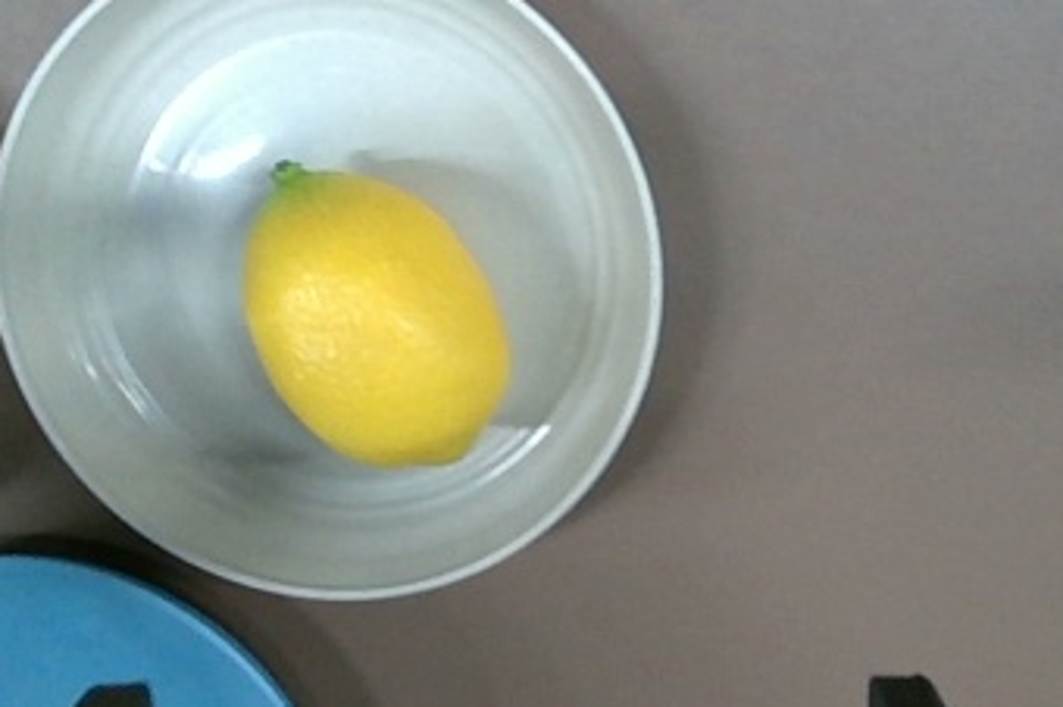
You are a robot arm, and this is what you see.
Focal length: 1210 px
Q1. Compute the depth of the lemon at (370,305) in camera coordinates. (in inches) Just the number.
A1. 12.1

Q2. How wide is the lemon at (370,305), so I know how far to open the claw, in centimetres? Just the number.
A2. 6.6

